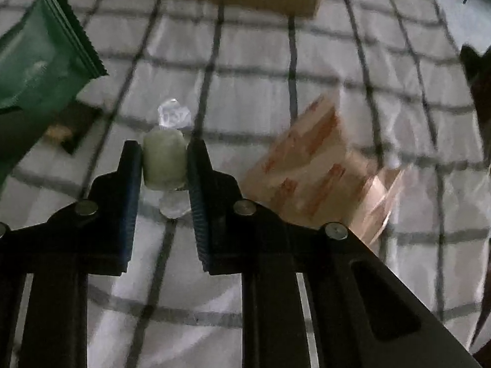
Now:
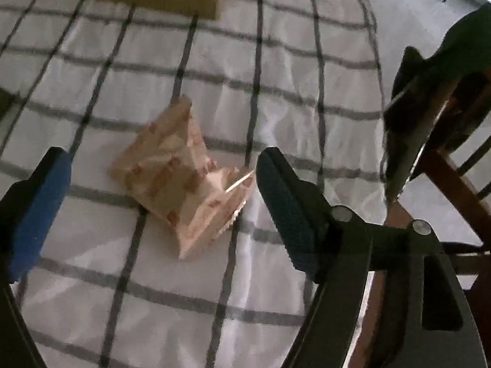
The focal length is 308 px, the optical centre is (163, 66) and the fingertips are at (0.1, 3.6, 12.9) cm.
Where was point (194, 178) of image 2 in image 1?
[361, 185]
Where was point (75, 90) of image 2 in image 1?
[175, 99]
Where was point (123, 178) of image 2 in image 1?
[269, 197]
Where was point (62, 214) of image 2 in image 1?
[185, 252]
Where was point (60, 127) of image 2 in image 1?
[166, 143]
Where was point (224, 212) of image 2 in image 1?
[378, 218]
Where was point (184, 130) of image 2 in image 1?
[336, 135]
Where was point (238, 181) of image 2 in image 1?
[392, 184]
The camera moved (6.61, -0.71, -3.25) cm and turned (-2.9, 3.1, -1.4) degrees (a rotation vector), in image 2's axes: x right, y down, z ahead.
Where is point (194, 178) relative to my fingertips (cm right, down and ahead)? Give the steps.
In image 1: (361, 185)
Lens distortion: too large to triangulate
Depth by eye ≈ 14.9 cm
Right of the camera ≈ 1.6 cm
Down from the camera ≈ 5.7 cm
From the fingertips = (right, down, depth) - fingertips = (1.6, 5.7, 14.9) - (0.1, 3.6, 12.9) = (1.5, 2.1, 2.0) cm
Between the fingers? no
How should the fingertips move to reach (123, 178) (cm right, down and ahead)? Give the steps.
In image 1: (269, 197)
Lens distortion: too large to triangulate
Depth by eye ≈ 17.3 cm
Right of the camera ≈ -2.4 cm
Down from the camera ≈ 6.7 cm
From the fingertips = (right, down, depth) - fingertips = (-2.4, 6.7, 17.3) - (0.1, 3.6, 12.9) = (-2.5, 3.1, 4.4) cm
Between the fingers? no
